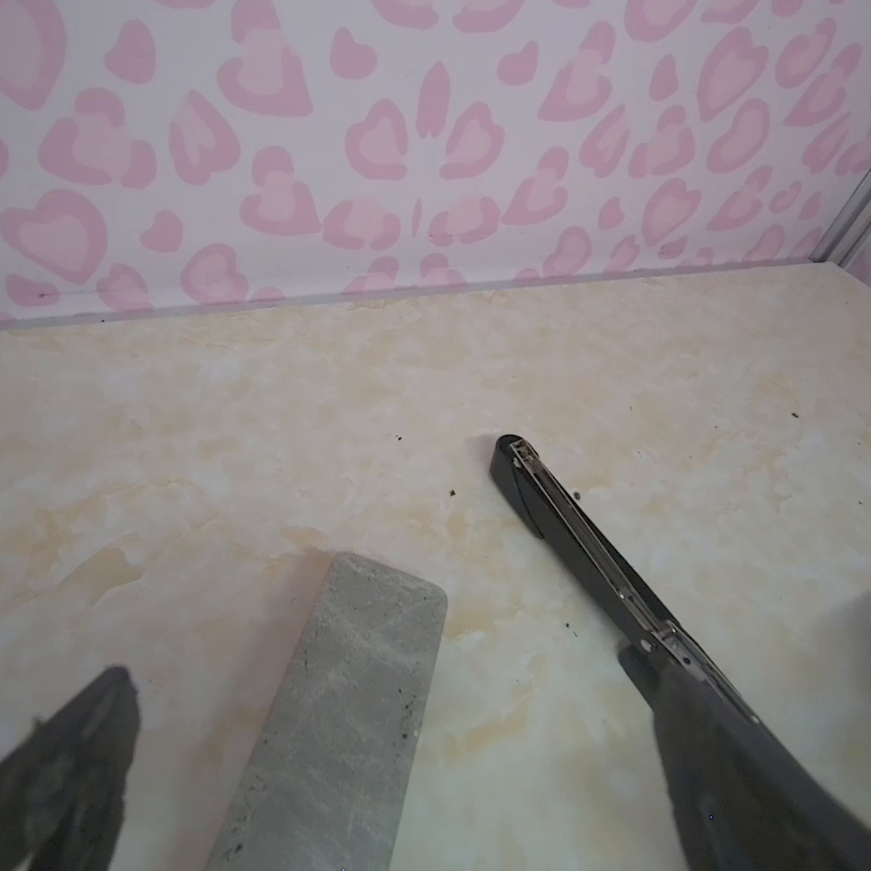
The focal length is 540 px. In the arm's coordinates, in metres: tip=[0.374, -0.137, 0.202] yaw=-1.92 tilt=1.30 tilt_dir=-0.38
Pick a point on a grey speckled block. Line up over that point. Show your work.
Grey speckled block: at (349, 702)
Going straight down, the gripper lands: below the picture
Offset right in the picture ≈ 0.003 m
Offset up in the picture ≈ 0.055 m
Picture right, in the arm's axes = (cos(yaw), sin(yaw)) = (cos(-1.92), sin(-1.92)) = (-0.342, -0.940)
Picture up, in the arm's axes = (-sin(yaw), cos(yaw)) = (0.940, -0.342)
Move = offset right × picture right + offset up × picture up = 0.003 × (-0.342, -0.940) + 0.055 × (0.940, -0.342) = (0.051, -0.022) m
Goal = tip + move = (0.374, -0.137) + (0.051, -0.022) = (0.425, -0.159) m
Length of the move = √(0.051² + (-0.022)²) = 0.056 m
Lined up to begin with (within 0.02 m)? 0.056 ≥ 0.02, so no
